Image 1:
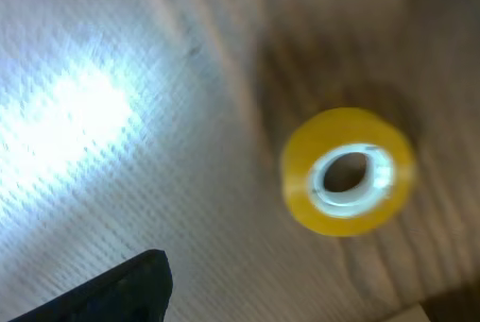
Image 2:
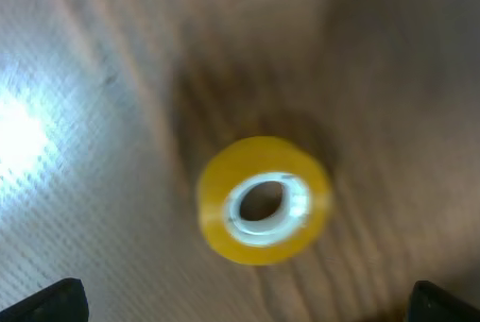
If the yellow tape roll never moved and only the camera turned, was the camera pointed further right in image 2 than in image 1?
Yes

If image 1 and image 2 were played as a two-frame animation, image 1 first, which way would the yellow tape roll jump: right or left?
Left

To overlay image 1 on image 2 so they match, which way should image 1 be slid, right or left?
Left

